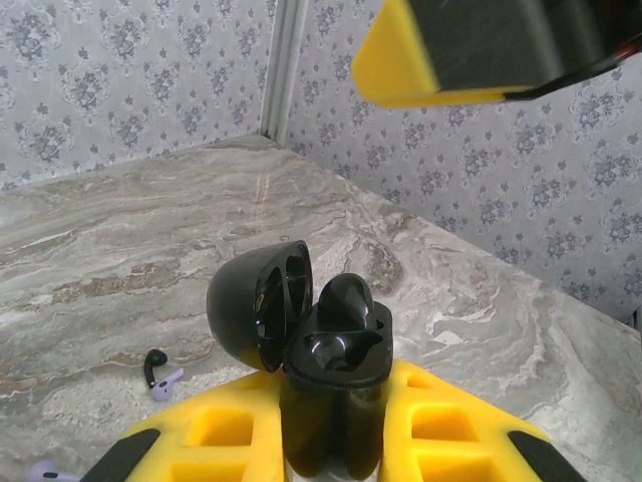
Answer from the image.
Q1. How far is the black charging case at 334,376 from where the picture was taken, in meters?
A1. about 0.065 meters

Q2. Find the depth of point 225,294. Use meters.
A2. about 0.067 meters

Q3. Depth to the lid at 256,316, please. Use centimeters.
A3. about 6.5 centimeters

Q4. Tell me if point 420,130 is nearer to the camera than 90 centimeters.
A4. yes

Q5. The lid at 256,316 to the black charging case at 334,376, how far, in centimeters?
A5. about 1.6 centimeters

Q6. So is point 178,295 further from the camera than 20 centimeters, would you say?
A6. yes

